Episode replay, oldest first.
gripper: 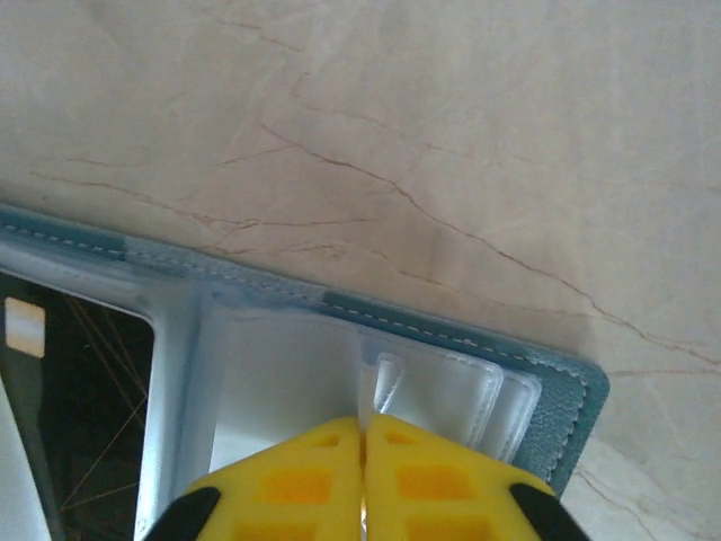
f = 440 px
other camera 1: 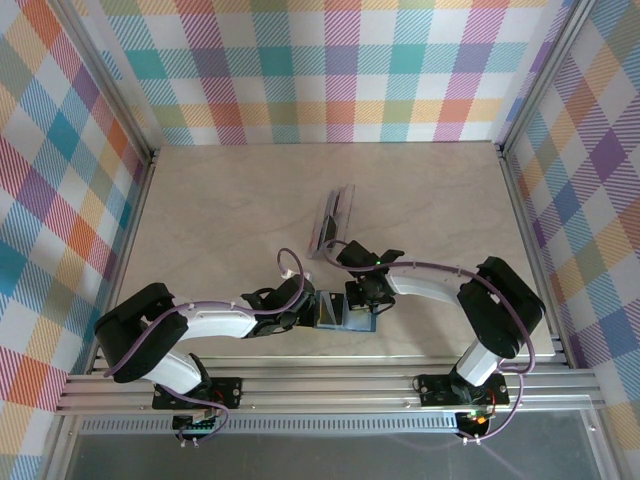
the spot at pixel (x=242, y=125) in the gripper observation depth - 8 cm
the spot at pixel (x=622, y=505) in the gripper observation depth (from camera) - 10 cm
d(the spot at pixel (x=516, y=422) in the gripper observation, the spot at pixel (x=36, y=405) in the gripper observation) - 10 cm
